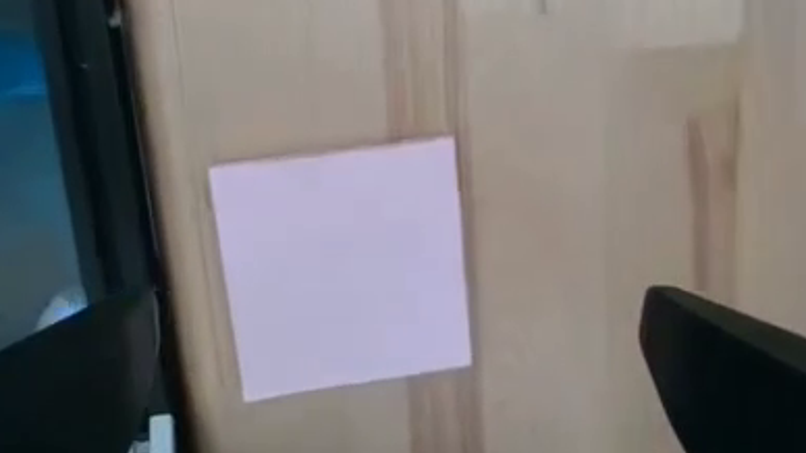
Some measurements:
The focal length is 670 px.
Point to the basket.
Can't see any basket.
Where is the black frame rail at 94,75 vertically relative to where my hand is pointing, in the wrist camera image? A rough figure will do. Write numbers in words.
Up: twenty-two millimetres.
